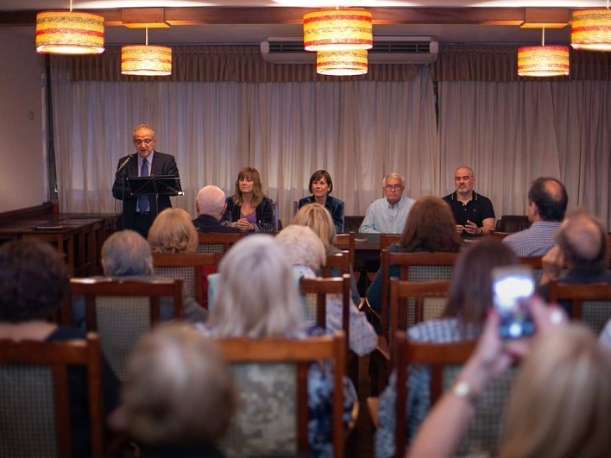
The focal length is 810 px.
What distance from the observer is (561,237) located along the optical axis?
10.1 feet

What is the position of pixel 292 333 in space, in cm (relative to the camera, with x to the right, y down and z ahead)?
(-4, 28, 217)

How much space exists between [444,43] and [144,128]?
385 centimetres

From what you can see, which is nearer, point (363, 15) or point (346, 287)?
point (346, 287)

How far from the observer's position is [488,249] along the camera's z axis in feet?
7.47

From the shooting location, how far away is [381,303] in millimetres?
4111

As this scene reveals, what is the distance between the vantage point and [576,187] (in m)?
9.12

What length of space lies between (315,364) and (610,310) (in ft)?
3.80

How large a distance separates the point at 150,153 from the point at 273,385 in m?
4.95

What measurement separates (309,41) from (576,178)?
537cm

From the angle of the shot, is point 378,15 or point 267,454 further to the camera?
point 378,15

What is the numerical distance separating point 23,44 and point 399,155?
422 cm

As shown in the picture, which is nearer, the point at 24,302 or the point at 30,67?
the point at 24,302

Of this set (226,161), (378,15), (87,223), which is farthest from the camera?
(226,161)

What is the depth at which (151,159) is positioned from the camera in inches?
267

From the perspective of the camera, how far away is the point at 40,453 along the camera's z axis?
2.16 meters

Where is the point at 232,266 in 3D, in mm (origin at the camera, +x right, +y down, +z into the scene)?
(-195, 99, 2156)

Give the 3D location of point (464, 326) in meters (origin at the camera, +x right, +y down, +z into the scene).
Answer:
(0.45, 0.27, 2.26)

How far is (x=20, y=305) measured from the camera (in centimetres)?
232

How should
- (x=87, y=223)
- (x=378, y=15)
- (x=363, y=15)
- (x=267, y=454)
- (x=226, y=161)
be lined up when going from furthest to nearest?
(x=226, y=161)
(x=87, y=223)
(x=378, y=15)
(x=363, y=15)
(x=267, y=454)

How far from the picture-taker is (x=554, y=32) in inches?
319

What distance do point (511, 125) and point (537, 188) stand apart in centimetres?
509

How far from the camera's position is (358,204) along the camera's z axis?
365 inches
